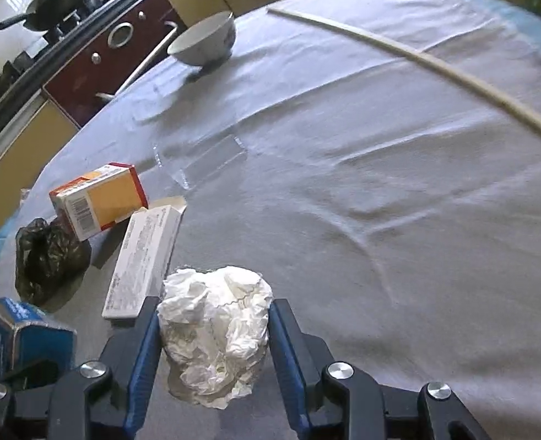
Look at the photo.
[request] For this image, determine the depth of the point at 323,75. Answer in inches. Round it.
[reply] 13 in.
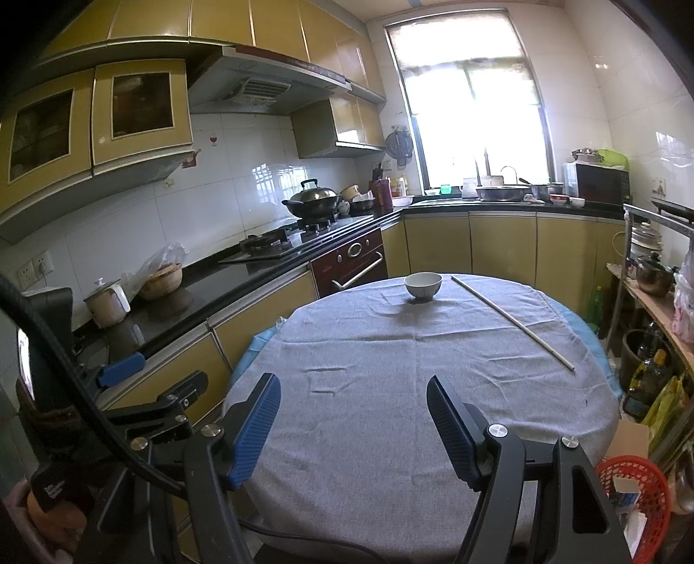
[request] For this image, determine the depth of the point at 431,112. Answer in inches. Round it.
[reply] 66 in.
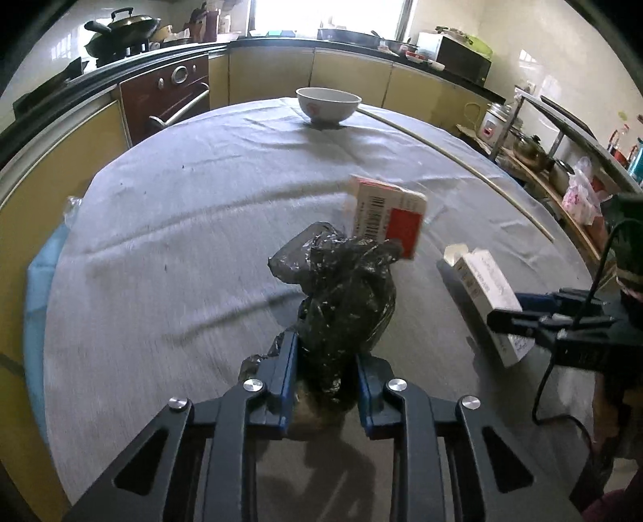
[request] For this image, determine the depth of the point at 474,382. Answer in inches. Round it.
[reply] 6 in.
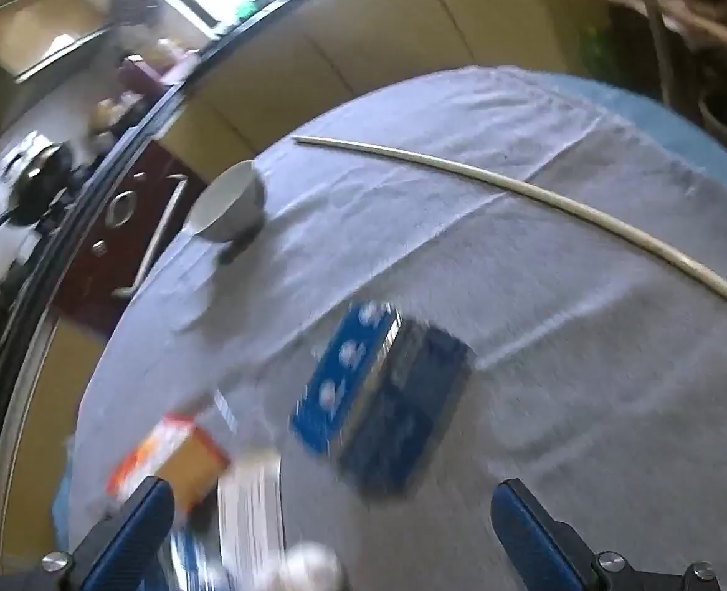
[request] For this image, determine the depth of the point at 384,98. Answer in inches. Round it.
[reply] 16 in.
